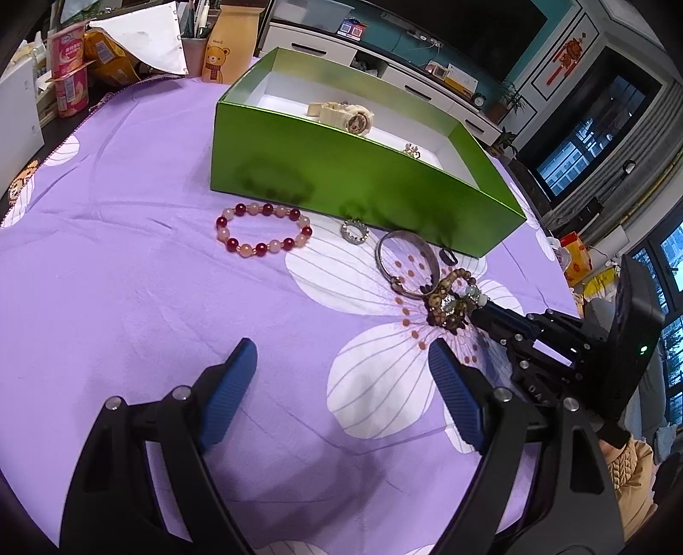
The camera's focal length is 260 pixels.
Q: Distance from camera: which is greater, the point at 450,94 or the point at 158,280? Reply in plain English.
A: It would be the point at 450,94.
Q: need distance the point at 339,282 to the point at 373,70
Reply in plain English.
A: Best guess: 194.3cm.
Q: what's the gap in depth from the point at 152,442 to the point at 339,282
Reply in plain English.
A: My estimate is 9.4cm.
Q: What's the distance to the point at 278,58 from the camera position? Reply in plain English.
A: It's roughly 23.4cm from the lens.
